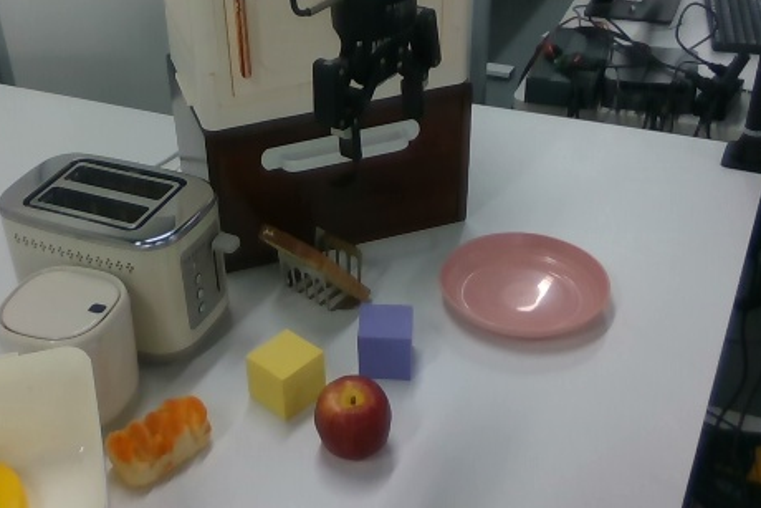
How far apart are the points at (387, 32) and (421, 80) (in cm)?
10.5
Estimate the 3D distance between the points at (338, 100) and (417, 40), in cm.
12.8
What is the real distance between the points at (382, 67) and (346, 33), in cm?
4.7
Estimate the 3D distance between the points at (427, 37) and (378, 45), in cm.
7.2
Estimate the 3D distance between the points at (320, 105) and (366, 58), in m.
0.057
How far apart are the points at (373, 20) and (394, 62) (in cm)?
7.1
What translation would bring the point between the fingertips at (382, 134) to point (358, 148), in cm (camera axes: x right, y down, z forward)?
-2.8, 1.5, -3.9
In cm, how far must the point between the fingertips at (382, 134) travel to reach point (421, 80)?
6.2
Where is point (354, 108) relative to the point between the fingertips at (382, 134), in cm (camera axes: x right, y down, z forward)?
-3.4, -1.9, -6.3
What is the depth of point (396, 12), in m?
0.854
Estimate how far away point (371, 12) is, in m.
0.851
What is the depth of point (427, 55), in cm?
95.2
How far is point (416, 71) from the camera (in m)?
0.934
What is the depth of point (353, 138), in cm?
91.5
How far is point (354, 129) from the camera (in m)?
0.908
